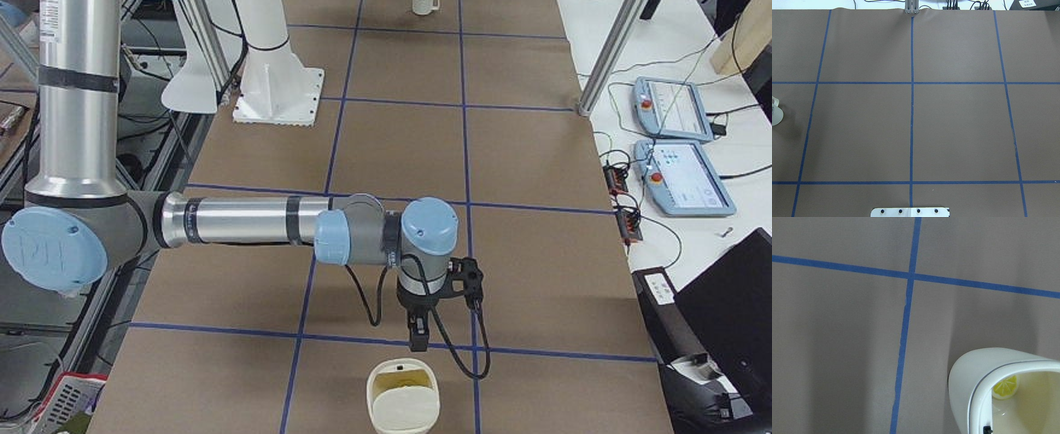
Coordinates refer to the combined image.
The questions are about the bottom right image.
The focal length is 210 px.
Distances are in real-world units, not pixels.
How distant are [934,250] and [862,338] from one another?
0.176 meters

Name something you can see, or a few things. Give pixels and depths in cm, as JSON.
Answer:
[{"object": "yellow lemon slice", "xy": [1005, 386], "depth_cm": 33.3}, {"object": "white bowl", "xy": [970, 384], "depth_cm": 22.7}]

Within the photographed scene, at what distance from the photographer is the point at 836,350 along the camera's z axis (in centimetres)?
32.1

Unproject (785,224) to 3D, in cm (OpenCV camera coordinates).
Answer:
(-19.5, -14.9, 30.9)

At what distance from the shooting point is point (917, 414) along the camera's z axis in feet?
1.097

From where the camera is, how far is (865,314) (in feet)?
1.057

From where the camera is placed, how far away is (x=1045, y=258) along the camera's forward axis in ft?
1.108

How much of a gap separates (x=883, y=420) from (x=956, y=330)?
185 millimetres

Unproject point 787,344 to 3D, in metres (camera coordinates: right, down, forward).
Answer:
(-0.197, 0.029, 0.316)

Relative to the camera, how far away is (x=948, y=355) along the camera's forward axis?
0.334 metres

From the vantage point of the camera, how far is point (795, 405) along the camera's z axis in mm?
320

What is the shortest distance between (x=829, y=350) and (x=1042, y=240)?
38.2 cm

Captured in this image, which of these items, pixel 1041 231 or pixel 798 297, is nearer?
pixel 798 297

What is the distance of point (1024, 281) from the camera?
13.27 inches

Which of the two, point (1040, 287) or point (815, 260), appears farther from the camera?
point (1040, 287)

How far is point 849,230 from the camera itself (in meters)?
0.315

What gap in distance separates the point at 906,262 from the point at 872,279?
59 millimetres
